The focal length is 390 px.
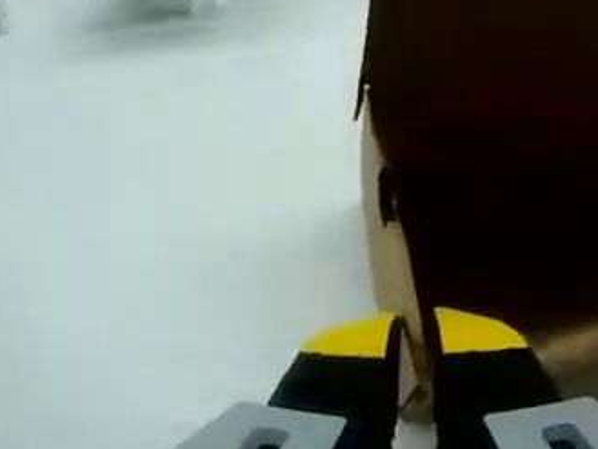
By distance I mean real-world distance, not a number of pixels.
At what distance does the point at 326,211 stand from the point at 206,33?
1.077 ft

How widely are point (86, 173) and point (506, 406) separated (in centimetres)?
33.9

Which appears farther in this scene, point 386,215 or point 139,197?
point 139,197

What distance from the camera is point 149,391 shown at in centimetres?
19.4

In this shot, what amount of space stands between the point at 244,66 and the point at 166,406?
329 millimetres

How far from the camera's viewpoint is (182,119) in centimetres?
33.6

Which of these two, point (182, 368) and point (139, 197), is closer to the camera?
point (182, 368)

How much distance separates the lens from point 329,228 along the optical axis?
9.87 inches

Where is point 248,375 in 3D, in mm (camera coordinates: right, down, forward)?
(-32, 82, 197)

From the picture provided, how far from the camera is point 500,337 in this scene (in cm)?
8.6

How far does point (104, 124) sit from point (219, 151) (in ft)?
0.471

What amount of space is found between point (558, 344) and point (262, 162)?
0.236 meters

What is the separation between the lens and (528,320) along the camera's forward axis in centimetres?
18.0

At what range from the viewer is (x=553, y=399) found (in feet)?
0.197

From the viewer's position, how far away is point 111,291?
0.766 ft

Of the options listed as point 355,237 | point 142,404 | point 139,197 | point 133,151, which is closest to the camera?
point 142,404

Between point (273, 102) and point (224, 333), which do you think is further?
point (273, 102)

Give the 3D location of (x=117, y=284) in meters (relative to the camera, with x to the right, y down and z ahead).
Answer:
(-0.124, 0.045, 0.237)

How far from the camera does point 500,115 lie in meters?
0.197

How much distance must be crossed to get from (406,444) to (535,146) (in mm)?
199

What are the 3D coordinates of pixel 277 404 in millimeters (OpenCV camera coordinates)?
(-7, 39, 77)

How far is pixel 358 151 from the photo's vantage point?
0.293m

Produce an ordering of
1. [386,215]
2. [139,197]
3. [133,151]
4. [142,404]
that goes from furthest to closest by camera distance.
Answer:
[133,151] > [139,197] > [142,404] > [386,215]
